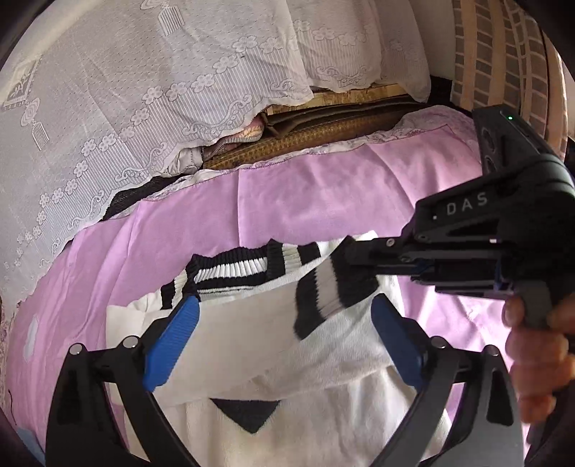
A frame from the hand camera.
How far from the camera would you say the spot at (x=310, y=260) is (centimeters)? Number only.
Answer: 25.6
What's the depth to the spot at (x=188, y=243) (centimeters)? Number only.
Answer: 33.5
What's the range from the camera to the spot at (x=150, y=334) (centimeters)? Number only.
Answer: 7.7
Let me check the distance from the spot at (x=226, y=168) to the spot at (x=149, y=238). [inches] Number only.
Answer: 9.5
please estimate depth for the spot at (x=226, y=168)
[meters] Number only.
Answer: 0.493
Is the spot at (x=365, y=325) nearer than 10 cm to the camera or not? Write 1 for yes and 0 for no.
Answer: 0
